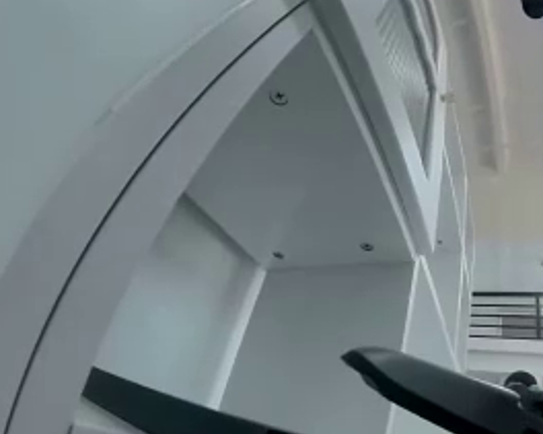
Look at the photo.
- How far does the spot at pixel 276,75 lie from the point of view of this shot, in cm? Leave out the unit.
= 24.2
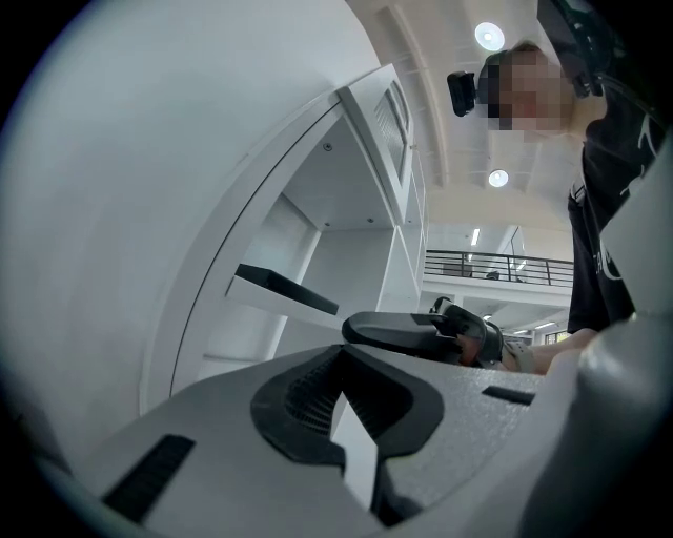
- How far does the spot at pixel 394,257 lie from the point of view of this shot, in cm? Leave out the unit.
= 53.4
